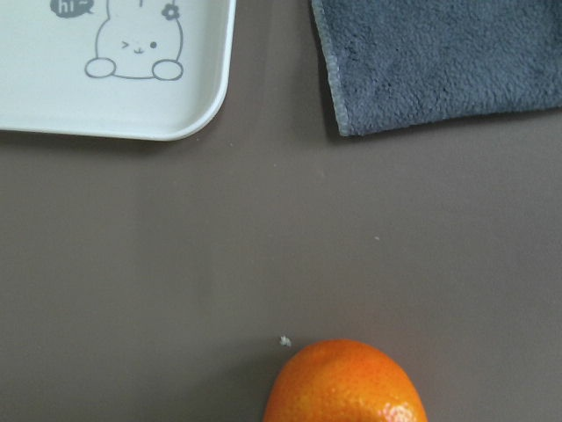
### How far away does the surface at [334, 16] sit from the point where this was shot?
8.4 inches.

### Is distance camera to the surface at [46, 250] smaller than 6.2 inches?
No.

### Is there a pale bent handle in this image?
No.

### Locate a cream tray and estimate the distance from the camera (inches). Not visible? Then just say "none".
[113, 69], 9.4 inches

